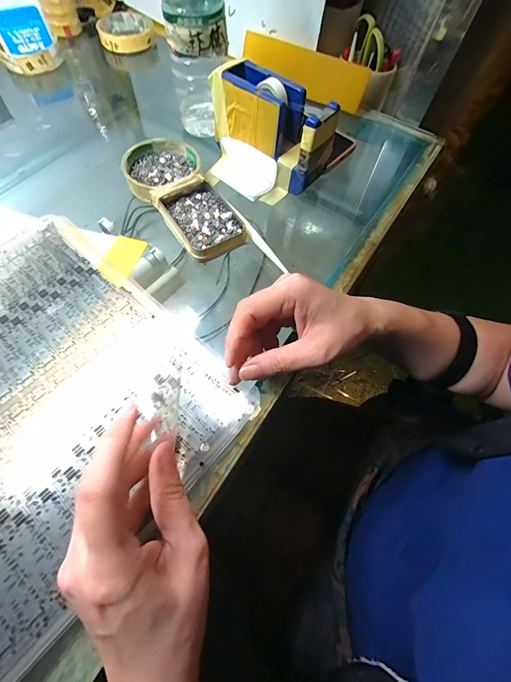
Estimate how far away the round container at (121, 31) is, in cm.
48.0
